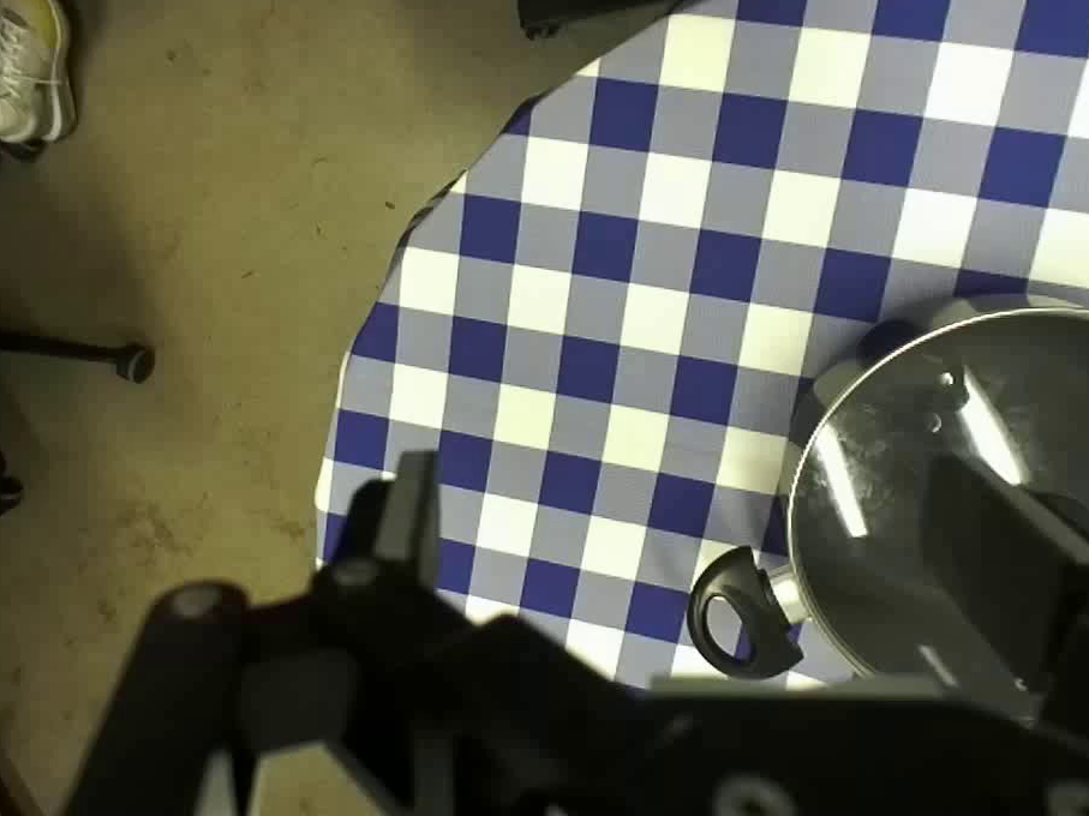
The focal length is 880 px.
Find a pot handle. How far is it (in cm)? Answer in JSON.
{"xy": [731, 580], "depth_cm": 54.3}
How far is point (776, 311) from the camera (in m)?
0.595
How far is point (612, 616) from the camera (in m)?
0.681
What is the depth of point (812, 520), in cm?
59.9
